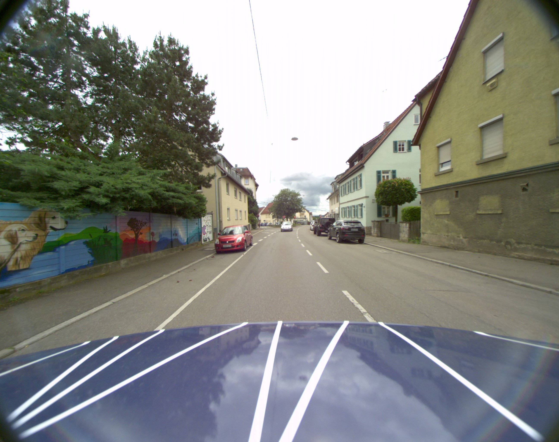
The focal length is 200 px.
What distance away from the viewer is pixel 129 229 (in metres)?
7.60

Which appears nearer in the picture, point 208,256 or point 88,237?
point 88,237

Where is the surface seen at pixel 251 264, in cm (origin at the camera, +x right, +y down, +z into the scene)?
(-116, 166, 788)

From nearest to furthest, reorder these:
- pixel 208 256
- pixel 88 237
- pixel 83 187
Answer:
1. pixel 83 187
2. pixel 88 237
3. pixel 208 256

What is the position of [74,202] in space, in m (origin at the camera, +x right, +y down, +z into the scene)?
(-5.47, -0.54, 5.22)

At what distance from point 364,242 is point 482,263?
657cm

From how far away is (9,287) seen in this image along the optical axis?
13.8ft

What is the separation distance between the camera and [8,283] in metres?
4.20

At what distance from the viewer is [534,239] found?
6.32 metres

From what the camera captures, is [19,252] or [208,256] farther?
[208,256]

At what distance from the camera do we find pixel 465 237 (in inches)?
341

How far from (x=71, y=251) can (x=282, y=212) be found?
48127mm

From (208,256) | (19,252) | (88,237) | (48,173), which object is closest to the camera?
(19,252)

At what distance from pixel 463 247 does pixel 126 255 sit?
46.2 ft

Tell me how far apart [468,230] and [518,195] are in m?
2.23

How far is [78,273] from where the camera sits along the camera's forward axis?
18.6 feet

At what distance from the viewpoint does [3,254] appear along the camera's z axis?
163 inches

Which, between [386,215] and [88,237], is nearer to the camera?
[88,237]

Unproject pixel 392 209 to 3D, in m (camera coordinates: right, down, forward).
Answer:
(10.63, -1.35, 18.69)

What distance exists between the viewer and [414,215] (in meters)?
12.8

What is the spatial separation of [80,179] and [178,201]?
111 inches

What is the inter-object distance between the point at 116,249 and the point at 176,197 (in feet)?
8.87

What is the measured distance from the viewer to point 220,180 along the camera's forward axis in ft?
63.9
